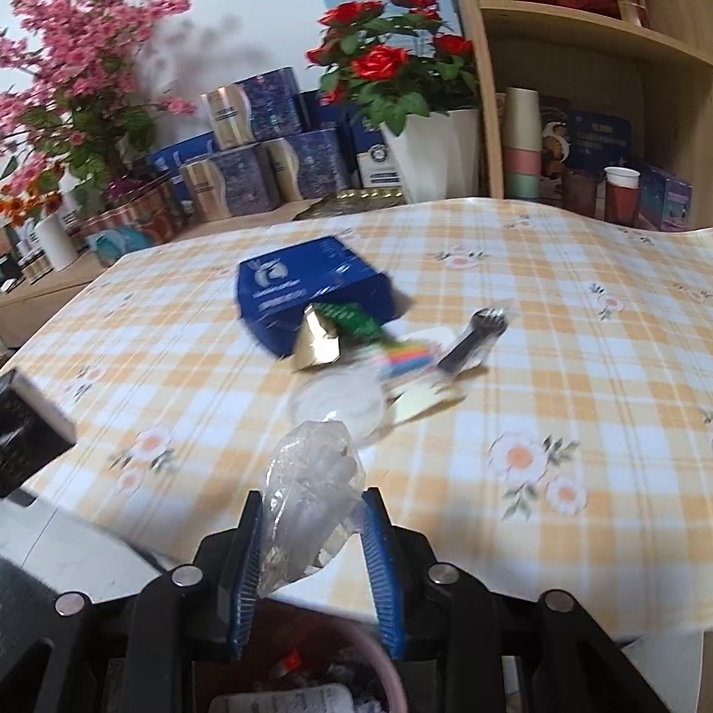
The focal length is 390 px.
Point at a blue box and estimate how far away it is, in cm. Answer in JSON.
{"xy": [275, 285], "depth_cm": 39.3}
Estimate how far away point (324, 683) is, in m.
0.411
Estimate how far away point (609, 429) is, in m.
0.207
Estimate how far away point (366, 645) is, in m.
0.288
